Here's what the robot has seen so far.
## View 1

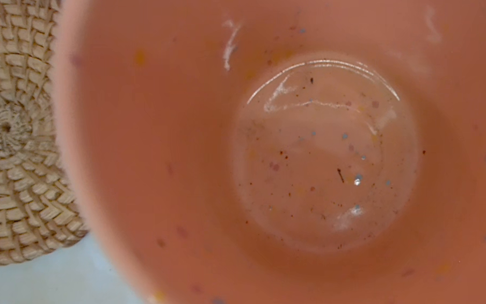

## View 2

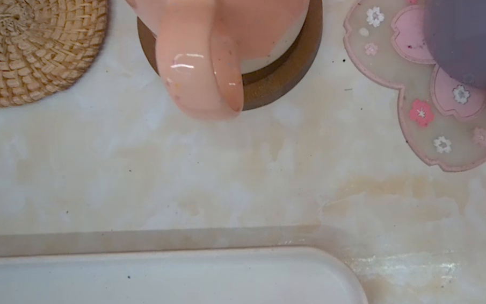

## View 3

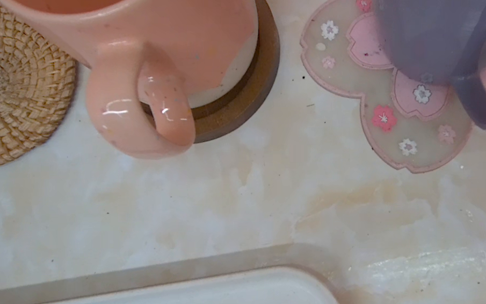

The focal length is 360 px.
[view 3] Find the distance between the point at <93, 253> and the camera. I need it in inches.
9.1

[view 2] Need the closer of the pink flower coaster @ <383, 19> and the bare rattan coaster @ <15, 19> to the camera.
pink flower coaster

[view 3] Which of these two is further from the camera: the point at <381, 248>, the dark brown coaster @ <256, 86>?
dark brown coaster @ <256, 86>

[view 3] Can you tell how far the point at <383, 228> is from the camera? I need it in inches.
7.4

